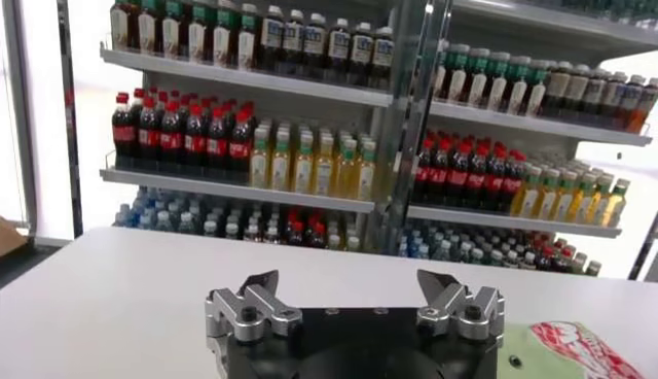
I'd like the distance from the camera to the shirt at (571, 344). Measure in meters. 0.43m.
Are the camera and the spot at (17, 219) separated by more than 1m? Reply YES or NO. YES.
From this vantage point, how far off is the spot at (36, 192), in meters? 1.70m.
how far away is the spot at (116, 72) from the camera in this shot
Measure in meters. 1.51m.
